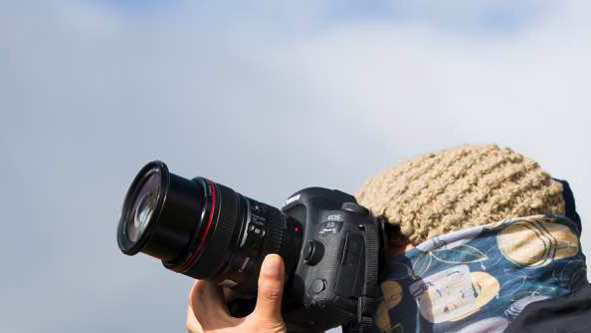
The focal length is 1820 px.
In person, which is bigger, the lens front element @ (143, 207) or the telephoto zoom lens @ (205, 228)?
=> telephoto zoom lens
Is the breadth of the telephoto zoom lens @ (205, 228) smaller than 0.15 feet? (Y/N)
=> N
